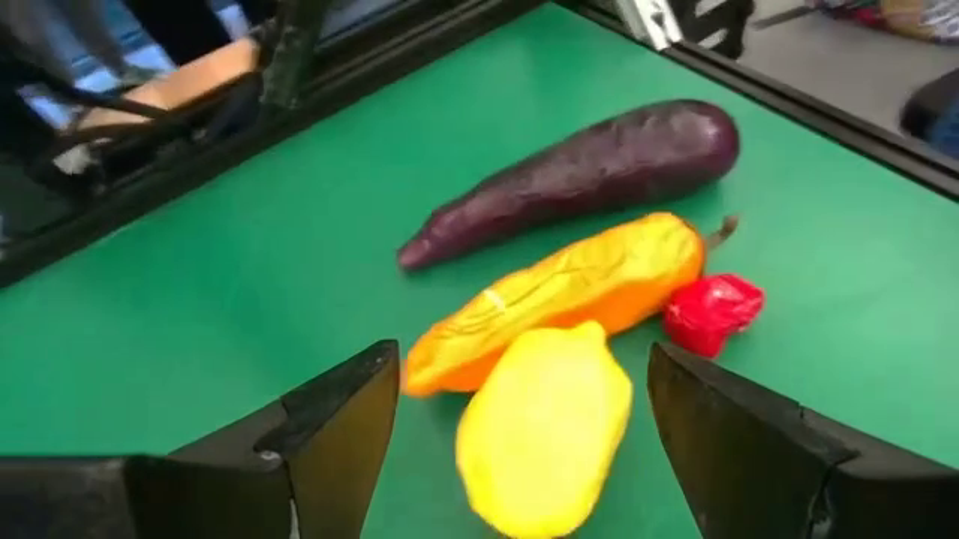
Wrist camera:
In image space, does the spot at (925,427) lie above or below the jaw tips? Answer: Below
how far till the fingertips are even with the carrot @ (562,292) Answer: 6.8 cm
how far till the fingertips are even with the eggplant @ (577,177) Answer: 11.4 cm
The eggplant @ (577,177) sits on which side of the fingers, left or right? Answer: Right
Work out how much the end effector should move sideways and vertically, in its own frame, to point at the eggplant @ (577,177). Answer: 3.0 cm to the right, then 2.4 cm up
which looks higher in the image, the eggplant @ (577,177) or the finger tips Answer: The eggplant @ (577,177)
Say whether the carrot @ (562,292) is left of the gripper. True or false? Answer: False
